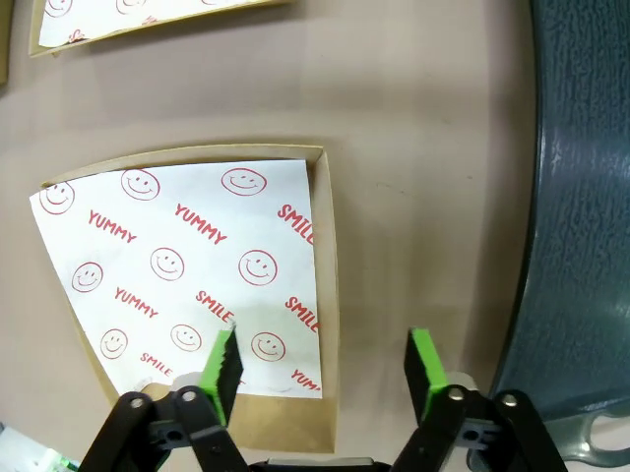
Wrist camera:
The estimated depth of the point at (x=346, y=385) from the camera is 179 millimetres.
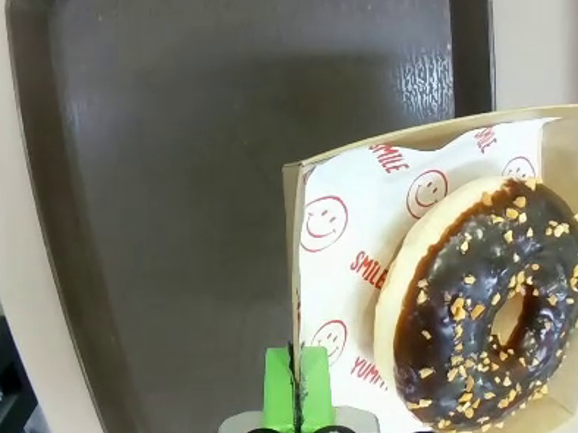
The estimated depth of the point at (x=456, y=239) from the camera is 152 millimetres.
